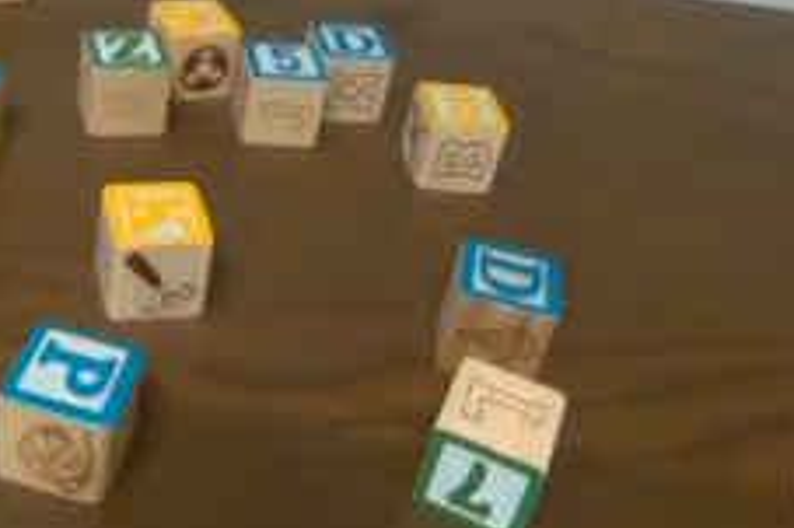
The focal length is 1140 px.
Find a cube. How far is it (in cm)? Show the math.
Position in the image: (78, 368)
Endpoints: (44, 492), (86, 334)
Span in the image = sqrt((86 - 44)**2 + (492 - 334)**2) = 163 px
Actual span ~ 4.1 cm
Distance = focal length * actual span / span in the image = 1140 * 4.1 / 163 = 28.7 cm
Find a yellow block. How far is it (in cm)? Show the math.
Position in the image: (155, 211)
Endpoints: (106, 215), (208, 215)
Span in the image = 208 - 106 = 102 px
Actual span ~ 3.1 cm
Distance = focal length * actual span / span in the image = 1140 * 3.1 / 102 = 34.6 cm
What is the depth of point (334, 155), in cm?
44.3
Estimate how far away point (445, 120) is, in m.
0.421
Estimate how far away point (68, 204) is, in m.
0.393
